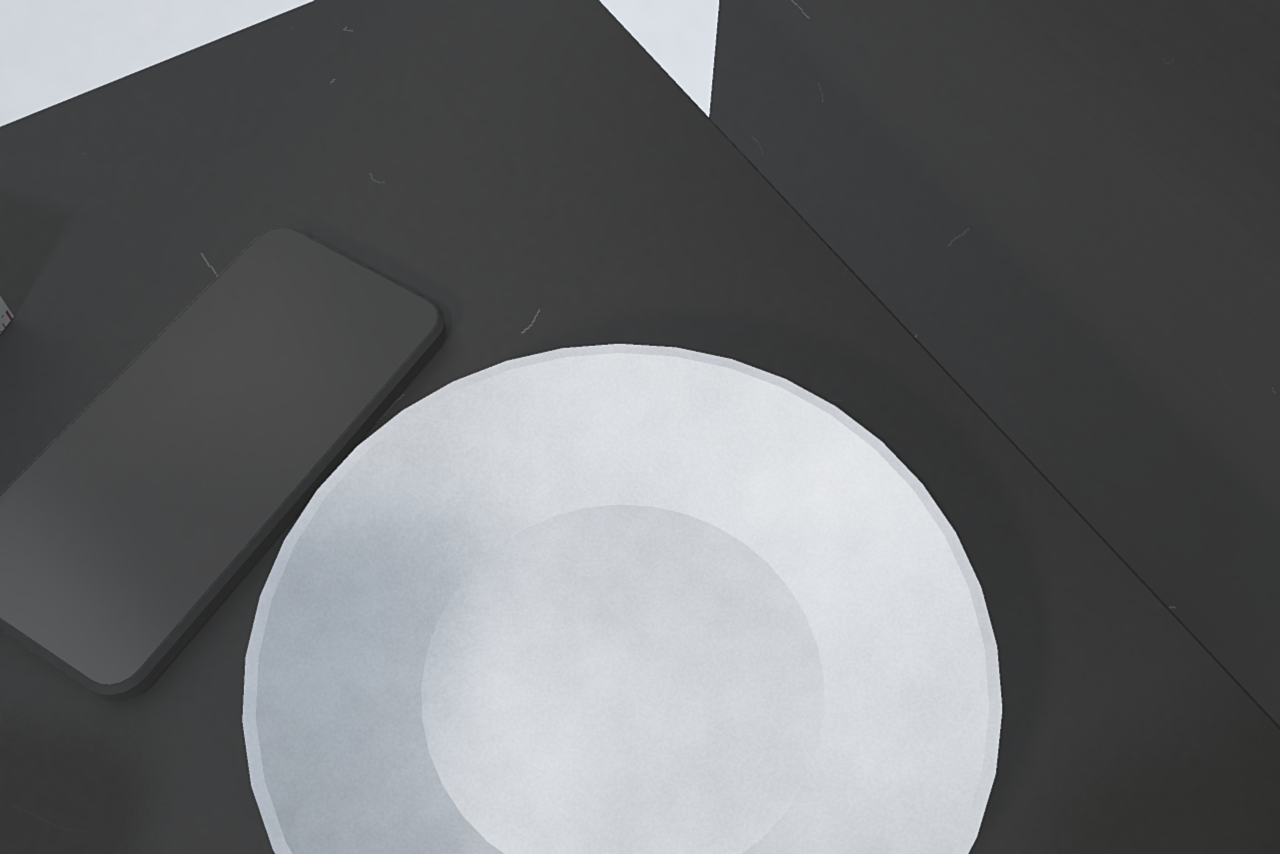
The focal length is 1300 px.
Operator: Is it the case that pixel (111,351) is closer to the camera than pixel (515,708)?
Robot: No
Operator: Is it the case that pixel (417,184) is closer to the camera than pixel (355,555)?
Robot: No
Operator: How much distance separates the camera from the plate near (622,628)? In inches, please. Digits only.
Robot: 13
